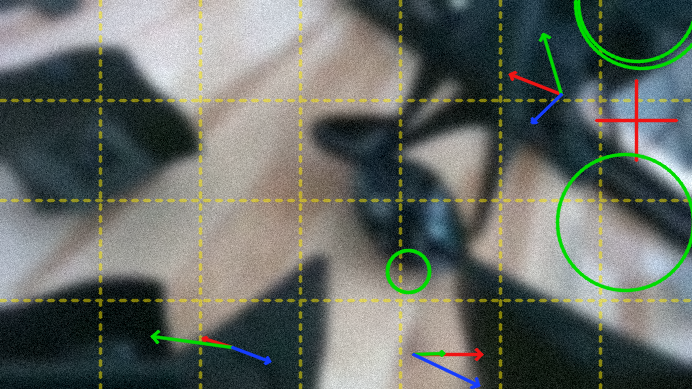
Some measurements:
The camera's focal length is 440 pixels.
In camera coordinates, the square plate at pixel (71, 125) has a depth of twenty-five centimetres.
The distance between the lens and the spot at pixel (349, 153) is twenty-nine centimetres.
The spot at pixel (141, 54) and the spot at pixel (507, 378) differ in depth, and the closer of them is the spot at pixel (507, 378).
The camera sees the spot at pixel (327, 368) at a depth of twenty-four centimetres.
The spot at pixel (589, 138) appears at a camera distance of forty-eight centimetres.
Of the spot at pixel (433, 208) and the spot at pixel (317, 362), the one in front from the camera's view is the spot at pixel (317, 362).
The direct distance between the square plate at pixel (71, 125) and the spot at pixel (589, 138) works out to forty-nine centimetres.
